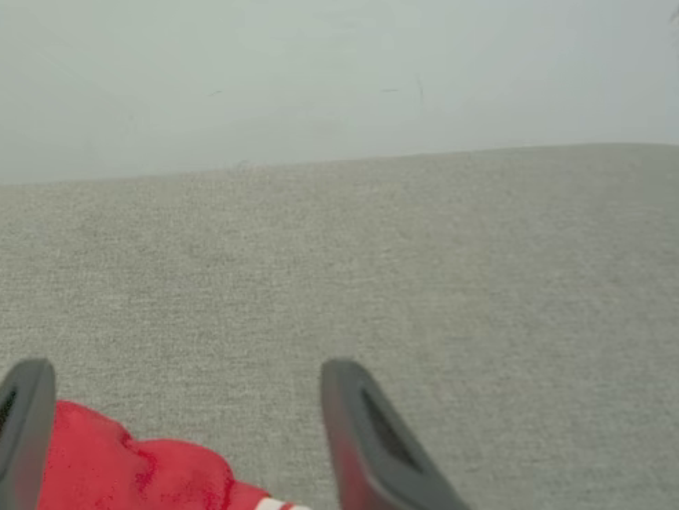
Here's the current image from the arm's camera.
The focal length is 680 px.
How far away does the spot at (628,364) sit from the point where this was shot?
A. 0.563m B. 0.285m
B
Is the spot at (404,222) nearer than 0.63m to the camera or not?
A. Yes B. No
A
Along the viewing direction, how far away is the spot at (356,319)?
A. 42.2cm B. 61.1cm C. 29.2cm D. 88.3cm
C
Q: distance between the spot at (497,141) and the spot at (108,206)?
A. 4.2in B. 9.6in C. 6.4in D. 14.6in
D
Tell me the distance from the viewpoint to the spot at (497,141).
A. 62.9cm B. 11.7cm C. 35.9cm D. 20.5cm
A
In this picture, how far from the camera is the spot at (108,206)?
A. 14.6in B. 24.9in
A
